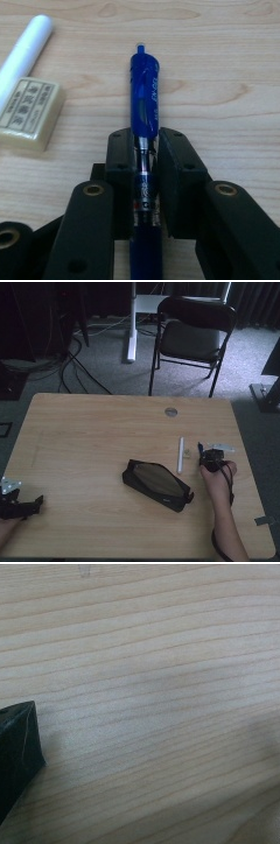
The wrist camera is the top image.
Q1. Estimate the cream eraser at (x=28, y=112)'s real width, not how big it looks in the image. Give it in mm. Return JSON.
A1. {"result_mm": 23}

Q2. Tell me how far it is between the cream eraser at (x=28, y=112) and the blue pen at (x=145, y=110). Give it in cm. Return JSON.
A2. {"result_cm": 5.2}

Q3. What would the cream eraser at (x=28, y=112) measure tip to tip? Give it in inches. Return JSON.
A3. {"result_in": 1.3}

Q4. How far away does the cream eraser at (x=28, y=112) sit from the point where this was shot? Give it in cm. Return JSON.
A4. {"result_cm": 11.3}

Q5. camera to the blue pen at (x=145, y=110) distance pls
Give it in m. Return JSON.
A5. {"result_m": 0.099}

